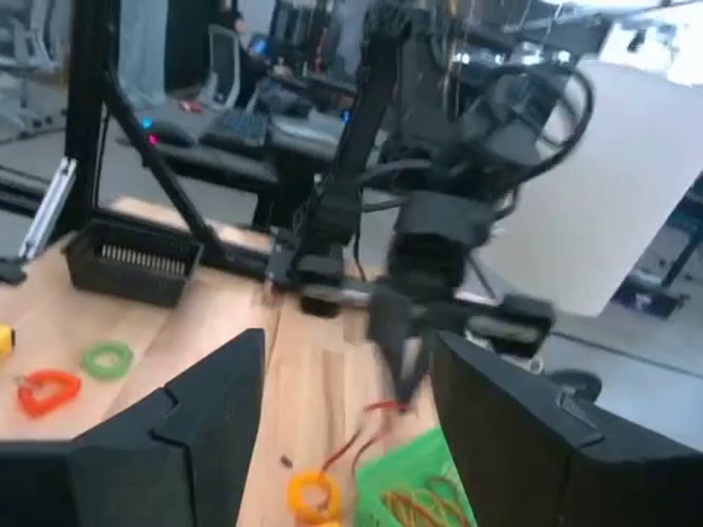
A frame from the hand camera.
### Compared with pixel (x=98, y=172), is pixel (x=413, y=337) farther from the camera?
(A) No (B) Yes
(A)

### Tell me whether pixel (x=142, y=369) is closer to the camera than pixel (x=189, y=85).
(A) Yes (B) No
(A)

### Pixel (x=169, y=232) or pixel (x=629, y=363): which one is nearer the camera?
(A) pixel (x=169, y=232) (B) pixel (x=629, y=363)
(A)

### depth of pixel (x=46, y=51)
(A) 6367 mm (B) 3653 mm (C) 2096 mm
(B)

